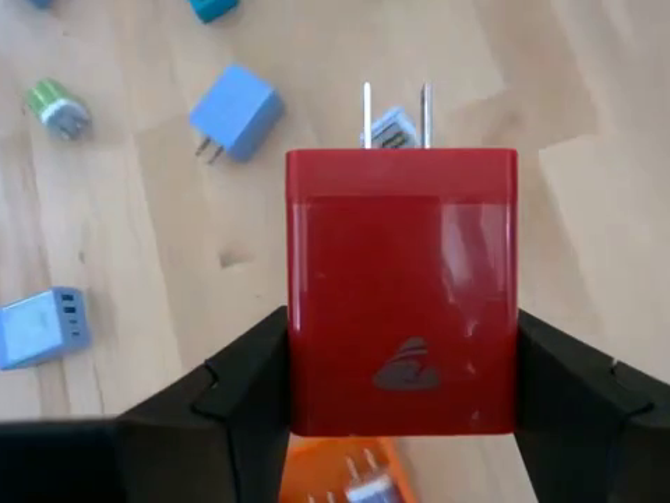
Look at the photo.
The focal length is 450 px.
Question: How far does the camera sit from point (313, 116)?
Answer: approx. 33.8 centimetres

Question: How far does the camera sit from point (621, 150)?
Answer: approx. 28.5 centimetres

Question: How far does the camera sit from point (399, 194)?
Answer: approx. 8.4 centimetres

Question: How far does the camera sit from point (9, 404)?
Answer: approx. 35.6 centimetres

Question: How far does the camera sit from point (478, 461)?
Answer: approx. 27.5 centimetres

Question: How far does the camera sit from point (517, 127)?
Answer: approx. 30.3 centimetres

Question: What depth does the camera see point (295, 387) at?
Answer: approx. 8.7 centimetres

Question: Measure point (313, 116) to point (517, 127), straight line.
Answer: approx. 14.6 centimetres

